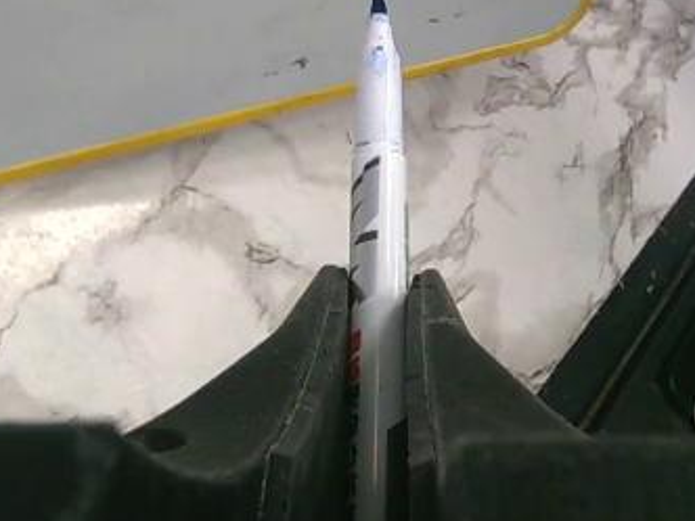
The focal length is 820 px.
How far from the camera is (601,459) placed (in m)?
0.035

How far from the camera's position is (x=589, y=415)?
0.384 m

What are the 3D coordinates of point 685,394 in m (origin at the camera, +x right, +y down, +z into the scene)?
(0.171, 0.068, 0.408)

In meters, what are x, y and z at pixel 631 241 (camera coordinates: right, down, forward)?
(0.154, -0.010, 0.434)

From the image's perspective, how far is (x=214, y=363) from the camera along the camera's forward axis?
0.291 meters

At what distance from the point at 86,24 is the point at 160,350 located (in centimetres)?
11.0

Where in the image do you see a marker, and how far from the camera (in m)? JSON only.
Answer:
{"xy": [375, 139], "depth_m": 0.140}

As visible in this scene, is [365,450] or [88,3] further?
[88,3]

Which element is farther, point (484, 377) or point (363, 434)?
point (363, 434)

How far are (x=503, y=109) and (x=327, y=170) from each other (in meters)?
0.119

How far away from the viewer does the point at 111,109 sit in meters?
0.252

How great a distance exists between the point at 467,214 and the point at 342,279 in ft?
0.798

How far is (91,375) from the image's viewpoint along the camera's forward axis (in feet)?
0.882

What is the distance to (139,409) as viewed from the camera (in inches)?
10.78

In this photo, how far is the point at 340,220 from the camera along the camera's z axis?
337 millimetres

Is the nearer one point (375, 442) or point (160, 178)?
point (375, 442)

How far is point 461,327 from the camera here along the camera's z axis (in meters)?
0.115

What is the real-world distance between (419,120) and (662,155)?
0.185 meters
